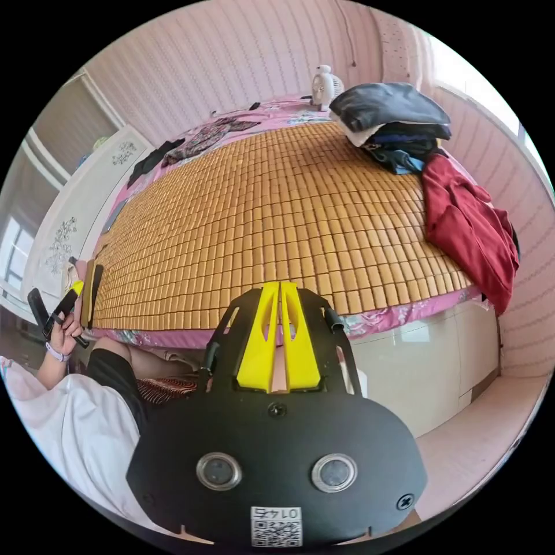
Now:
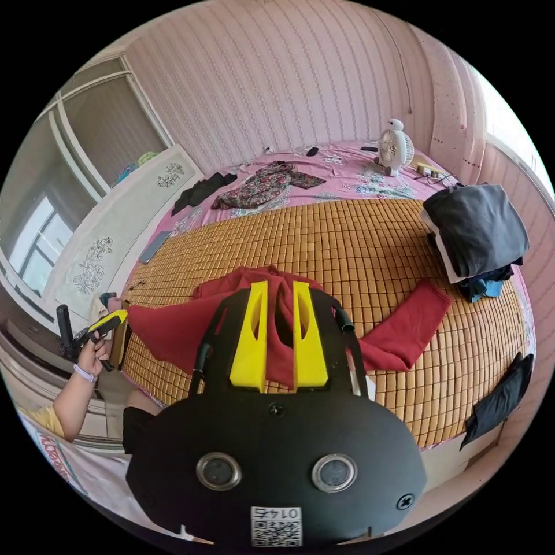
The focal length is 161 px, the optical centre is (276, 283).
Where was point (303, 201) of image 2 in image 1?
[238, 138]
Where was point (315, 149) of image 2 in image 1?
[257, 103]
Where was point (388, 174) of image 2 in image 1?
[320, 110]
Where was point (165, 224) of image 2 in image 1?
[122, 196]
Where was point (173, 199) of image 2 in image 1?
[128, 174]
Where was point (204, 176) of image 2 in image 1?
[155, 147]
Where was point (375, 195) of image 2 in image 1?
[303, 122]
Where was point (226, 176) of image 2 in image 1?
[175, 142]
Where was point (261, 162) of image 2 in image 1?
[207, 123]
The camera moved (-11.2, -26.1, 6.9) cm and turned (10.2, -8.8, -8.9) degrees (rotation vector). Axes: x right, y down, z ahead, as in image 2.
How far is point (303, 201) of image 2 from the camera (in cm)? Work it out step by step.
Same point in image 1: (238, 138)
Lens distortion: too large to triangulate
Depth: about 71.0 cm
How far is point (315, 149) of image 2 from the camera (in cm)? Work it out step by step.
Same point in image 1: (257, 103)
Lens distortion: too large to triangulate
Depth: about 107.7 cm
